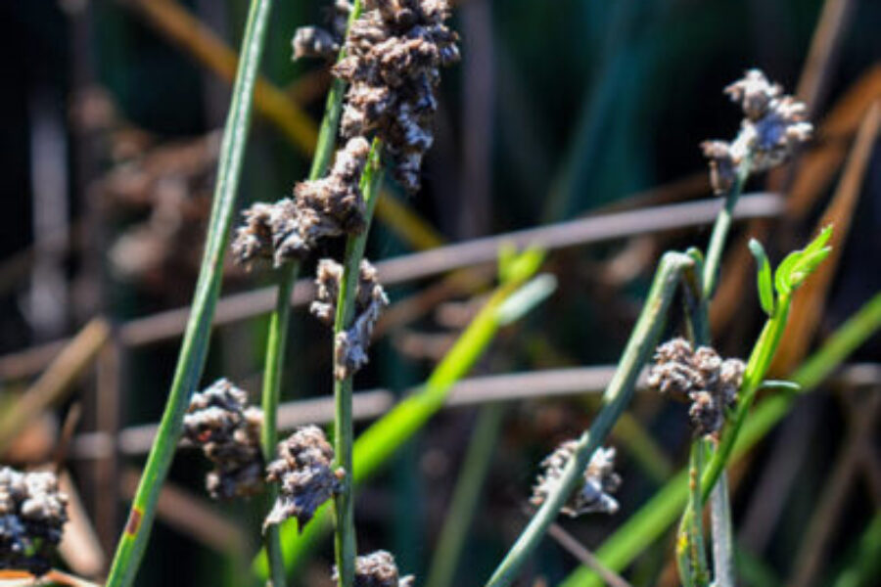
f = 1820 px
distance from the green leaf at pixel (764,278) to the clustered seed pod at pixel (306,212) is roughly 5.5 cm
Looking through the camera, the vertical plant stalk at pixel (723,228) is about 23.0 cm away.
Weighing point (755,87) against the clustered seed pod at pixel (306,212) for camera distance, the nearer is the clustered seed pod at pixel (306,212).
The depth of the slender plant stem at pixel (748,390) is 21.5 cm.
The distance of the vertical plant stalk at pixel (723,228) from point (228,413) is about 6.7 cm.
In this image, the depth of the green leaf at pixel (764,278) is roughly 21.4 cm.
The range from the camera to point (679,261) is 22.3 cm.
